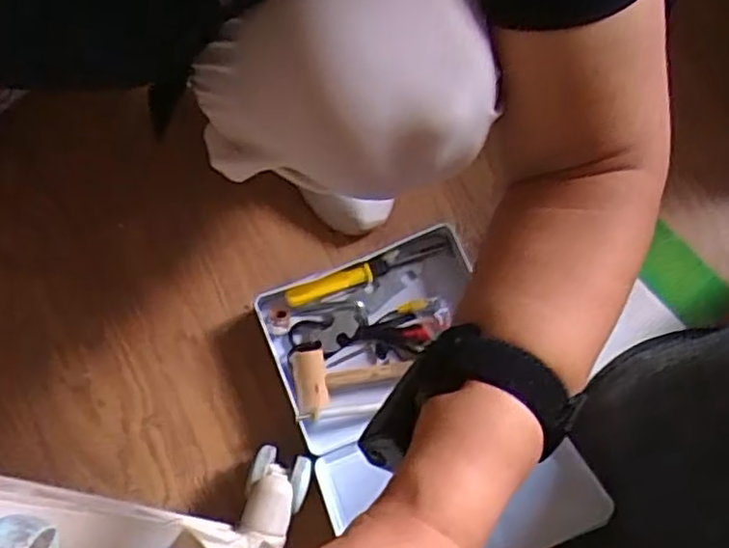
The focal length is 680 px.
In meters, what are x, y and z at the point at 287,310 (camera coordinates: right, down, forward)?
(-0.071, 0.033, 0.631)

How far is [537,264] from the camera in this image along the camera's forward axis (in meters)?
0.306

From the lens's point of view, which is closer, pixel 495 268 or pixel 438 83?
pixel 438 83

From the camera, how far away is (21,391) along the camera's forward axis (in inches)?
24.18

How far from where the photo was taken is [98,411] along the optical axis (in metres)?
0.620

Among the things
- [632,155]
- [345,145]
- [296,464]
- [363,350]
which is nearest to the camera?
[345,145]

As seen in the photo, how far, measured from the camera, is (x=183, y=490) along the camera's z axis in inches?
24.10

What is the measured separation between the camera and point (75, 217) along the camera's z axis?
66.3 centimetres

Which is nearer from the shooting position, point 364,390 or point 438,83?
point 438,83

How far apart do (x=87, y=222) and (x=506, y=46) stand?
492mm

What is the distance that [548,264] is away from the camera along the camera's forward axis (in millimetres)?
306

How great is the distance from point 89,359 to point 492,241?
0.442 metres

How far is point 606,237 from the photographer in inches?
12.23

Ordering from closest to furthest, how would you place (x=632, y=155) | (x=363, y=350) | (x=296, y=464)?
(x=632, y=155), (x=296, y=464), (x=363, y=350)

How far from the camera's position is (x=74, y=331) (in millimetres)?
634

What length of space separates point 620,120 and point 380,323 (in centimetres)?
37.4

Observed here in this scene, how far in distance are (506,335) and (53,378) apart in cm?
47.7

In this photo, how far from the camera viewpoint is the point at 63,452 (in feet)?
1.993

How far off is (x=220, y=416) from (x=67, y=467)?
0.140 meters

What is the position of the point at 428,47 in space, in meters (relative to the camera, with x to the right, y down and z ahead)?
(0.025, -0.088, 0.265)

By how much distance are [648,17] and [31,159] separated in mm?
583

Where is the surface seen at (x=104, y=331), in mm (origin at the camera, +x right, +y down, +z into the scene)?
(-242, 53, 635)

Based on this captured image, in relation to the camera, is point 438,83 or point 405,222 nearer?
point 438,83
